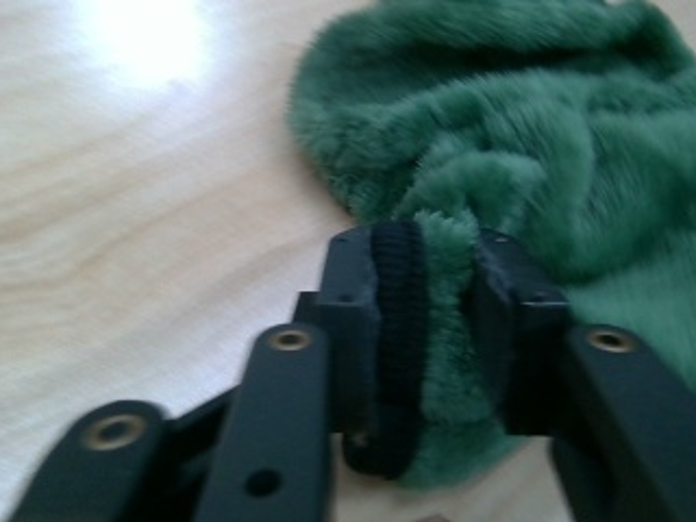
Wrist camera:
Question: Tell me the distance from the viewpoint to pixel (1, 55).
Options: 3.8 cm | 26.5 cm | 7.3 cm | 13.9 cm
Answer: 13.9 cm

Question: How far is pixel (194, 83) beyond pixel (159, 218) as seen from the camera, in cm?
Answer: 2.3 cm.

Question: Along the viewing direction, how far away is pixel (342, 162)?
Options: 5.8 cm | 10.8 cm | 20.3 cm
Answer: 10.8 cm

Question: Pixel (553, 20) or pixel (640, 146), which one's closer?
Options: pixel (553, 20) | pixel (640, 146)
Answer: pixel (640, 146)

